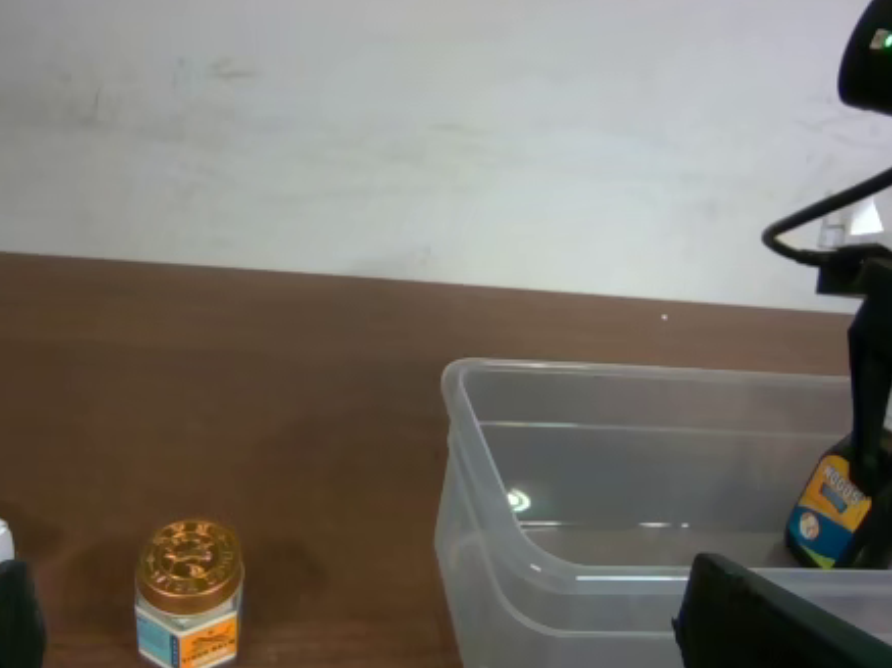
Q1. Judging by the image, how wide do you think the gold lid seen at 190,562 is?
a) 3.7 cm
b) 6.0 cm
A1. a) 3.7 cm

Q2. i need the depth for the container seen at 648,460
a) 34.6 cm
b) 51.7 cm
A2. a) 34.6 cm

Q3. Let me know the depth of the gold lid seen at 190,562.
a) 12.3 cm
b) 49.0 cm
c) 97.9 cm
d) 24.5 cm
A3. d) 24.5 cm

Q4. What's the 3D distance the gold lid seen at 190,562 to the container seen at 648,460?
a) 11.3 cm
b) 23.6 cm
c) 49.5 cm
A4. b) 23.6 cm

